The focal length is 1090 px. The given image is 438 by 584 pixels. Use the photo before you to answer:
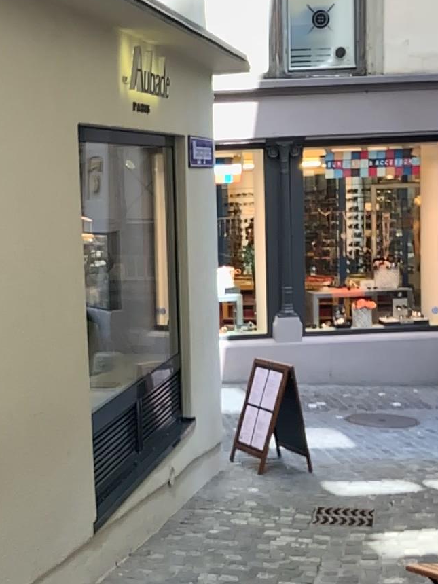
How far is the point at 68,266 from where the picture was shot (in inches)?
186

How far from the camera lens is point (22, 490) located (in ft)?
14.1

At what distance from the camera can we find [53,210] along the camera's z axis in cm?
460

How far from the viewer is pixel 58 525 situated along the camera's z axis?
4.69 metres

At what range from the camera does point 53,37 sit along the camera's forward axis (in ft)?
15.5
